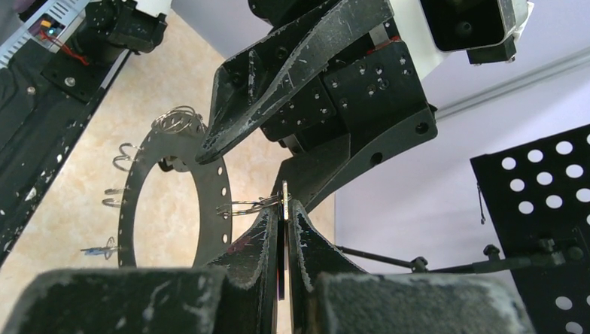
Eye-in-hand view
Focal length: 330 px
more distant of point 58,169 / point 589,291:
point 589,291
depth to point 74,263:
0.42 metres
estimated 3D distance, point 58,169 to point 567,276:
0.82 metres
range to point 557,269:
0.56 metres
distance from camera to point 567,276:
0.56 metres
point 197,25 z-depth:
0.81 metres
